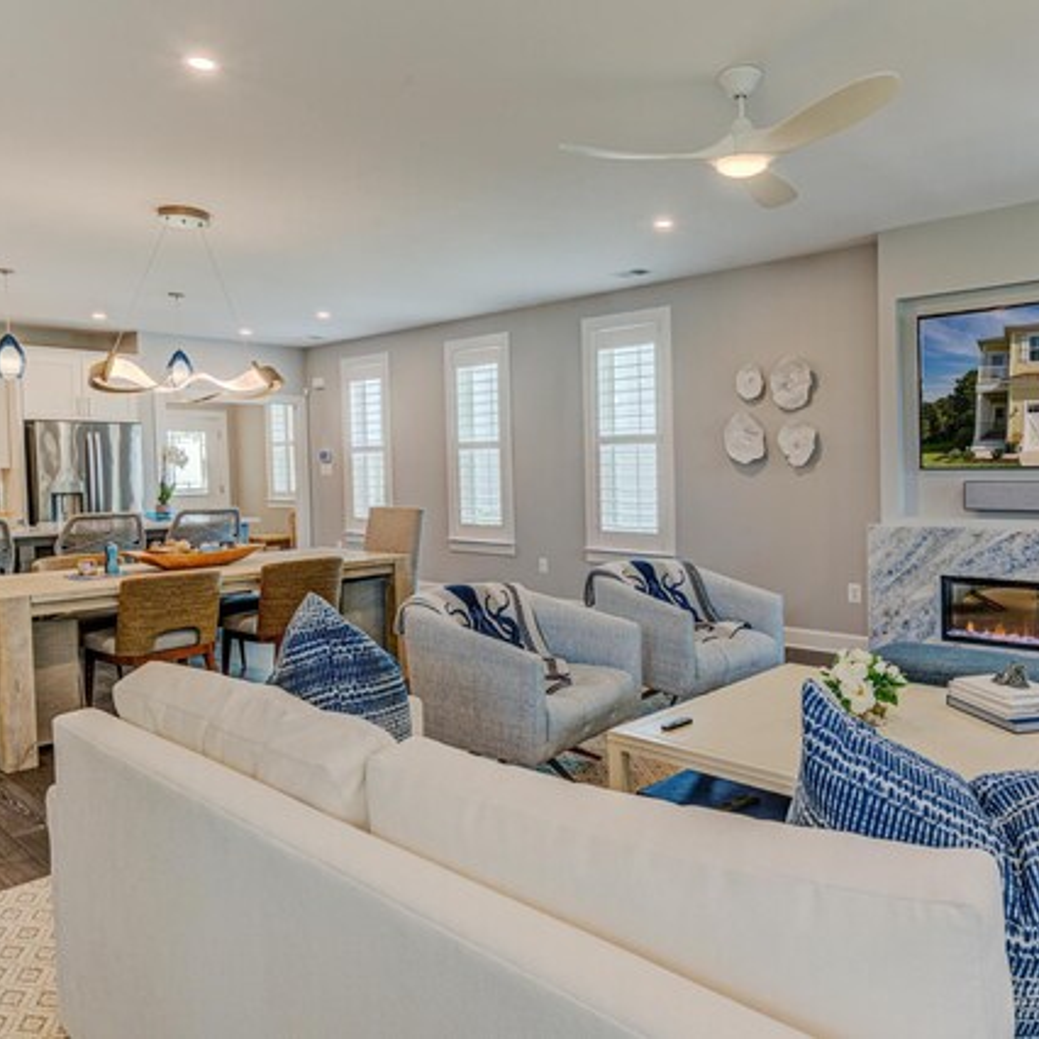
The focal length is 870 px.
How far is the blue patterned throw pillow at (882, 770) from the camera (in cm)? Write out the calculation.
Edges: (791, 797), (1006, 849)
Real size ≈ 26.9 cm
Apparent size = √((1006 - 791)² + (849 - 797)²) = 221 px
Distance from the camera = focal length × real size / apparent size = 870 × 26.9 / 221 = 105.9 cm
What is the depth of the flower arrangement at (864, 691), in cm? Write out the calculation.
Edges: (835, 655), (894, 709)
Real size ≈ 23.1 cm
Apparent size = √((894 - 835)² + (709 - 655)²) = 80 px
Distance from the camera = focal length × real size / apparent size = 870 × 23.1 / 80 = 251.2 cm
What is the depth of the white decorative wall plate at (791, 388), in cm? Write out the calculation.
Edges: (791, 357), (791, 412)
Real size ≈ 36.1 cm
Apparent size = 412 - 357 = 55 px
Distance from the camera = focal length × real size / apparent size = 870 × 36.1 / 55 = 571.0 cm
